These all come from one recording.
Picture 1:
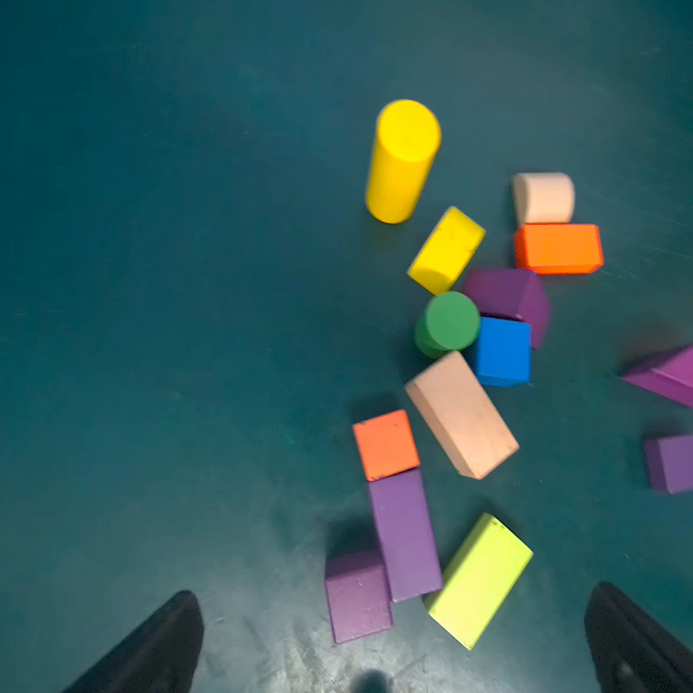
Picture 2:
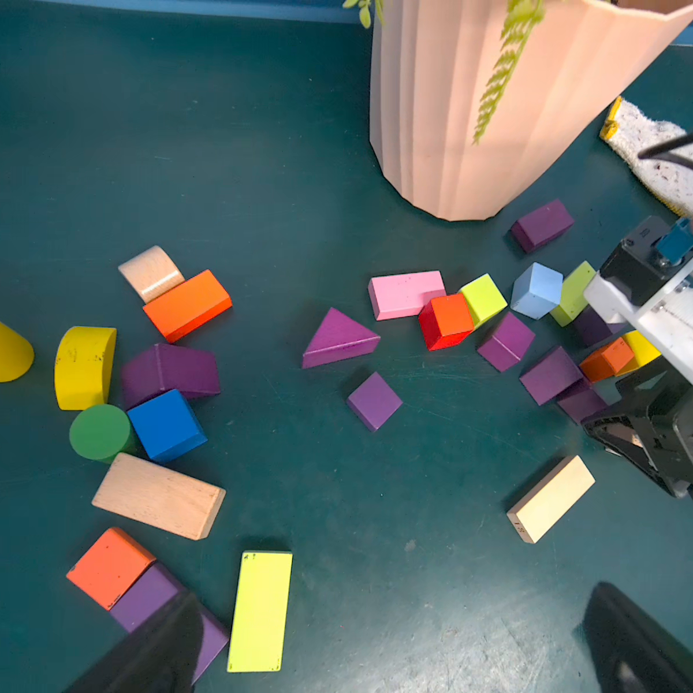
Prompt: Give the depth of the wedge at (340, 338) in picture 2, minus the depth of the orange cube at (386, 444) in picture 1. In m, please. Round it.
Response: 0.06

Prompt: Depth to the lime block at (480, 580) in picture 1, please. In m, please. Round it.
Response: 0.21

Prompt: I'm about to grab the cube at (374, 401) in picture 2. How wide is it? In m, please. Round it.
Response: 0.03

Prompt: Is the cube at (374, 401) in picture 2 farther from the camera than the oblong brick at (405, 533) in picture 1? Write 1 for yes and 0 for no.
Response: 1

